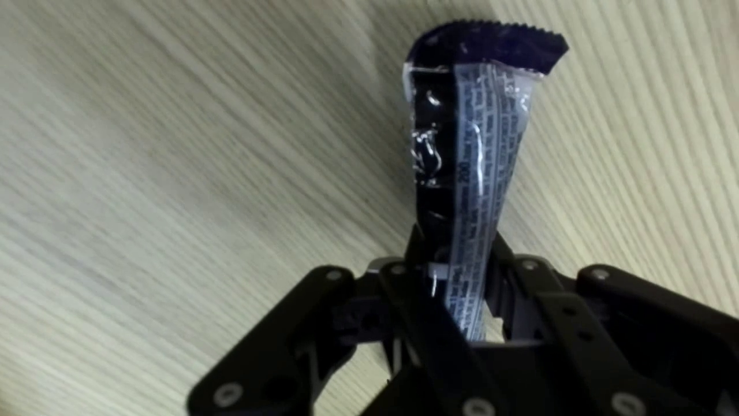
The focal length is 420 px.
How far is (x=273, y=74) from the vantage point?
142 mm

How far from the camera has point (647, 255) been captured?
199 millimetres

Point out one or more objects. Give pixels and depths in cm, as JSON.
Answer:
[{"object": "dark-wrapped bar", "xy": [473, 145], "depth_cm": 12.1}]

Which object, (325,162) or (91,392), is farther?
(91,392)

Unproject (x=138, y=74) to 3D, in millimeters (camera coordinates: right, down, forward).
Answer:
(-75, -43, 137)

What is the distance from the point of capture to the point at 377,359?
19.8 centimetres

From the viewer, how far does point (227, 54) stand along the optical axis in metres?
0.138

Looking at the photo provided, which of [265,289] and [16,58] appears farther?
[265,289]

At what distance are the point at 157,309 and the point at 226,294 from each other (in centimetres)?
2.9

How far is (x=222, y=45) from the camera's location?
13.6 centimetres

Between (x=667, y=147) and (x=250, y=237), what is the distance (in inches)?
6.85

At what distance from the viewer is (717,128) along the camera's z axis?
0.174 m

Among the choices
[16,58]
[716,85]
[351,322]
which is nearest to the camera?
[351,322]

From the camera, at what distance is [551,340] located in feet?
0.294

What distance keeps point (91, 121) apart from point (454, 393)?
141 mm

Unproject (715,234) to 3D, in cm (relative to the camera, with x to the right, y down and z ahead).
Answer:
(16.1, 1.3, 20.0)

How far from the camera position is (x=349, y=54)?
142 mm

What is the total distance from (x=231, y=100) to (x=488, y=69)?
0.084 meters
